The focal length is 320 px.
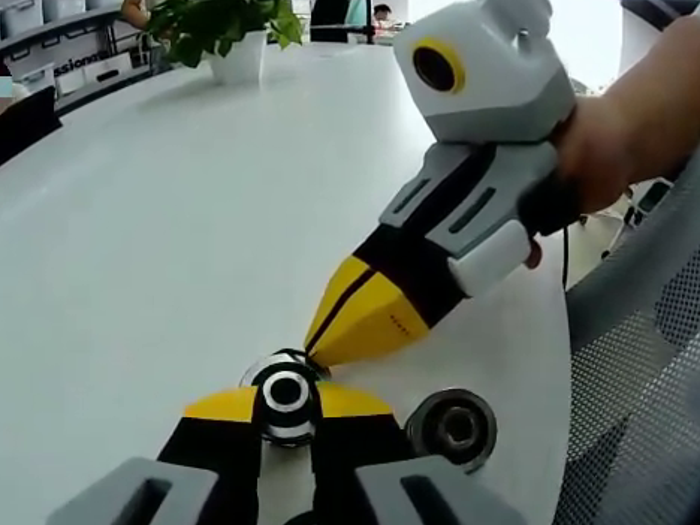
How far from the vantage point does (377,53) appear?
1110 mm

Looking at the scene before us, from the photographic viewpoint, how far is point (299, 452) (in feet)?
0.403

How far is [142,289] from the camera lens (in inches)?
7.05

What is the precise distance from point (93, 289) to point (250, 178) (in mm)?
178

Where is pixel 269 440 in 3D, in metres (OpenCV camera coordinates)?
(-0.031, 0.076, 0.116)

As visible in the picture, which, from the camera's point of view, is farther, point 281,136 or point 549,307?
point 281,136

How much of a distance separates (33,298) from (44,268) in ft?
0.119

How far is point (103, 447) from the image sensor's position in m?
0.102

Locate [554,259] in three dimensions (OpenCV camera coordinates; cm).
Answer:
(17.5, 0.0, 22.9)

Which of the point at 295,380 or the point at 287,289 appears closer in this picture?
the point at 295,380

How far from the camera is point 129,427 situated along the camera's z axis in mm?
114

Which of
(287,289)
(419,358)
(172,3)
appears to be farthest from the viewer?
(172,3)

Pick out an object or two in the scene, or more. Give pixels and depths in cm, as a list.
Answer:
- wheel [286, 391]: 12.5 cm

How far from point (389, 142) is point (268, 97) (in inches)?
11.43

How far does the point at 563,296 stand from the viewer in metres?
0.200

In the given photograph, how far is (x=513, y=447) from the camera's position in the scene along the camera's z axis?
0.411ft

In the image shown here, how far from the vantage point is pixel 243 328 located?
6.64 inches
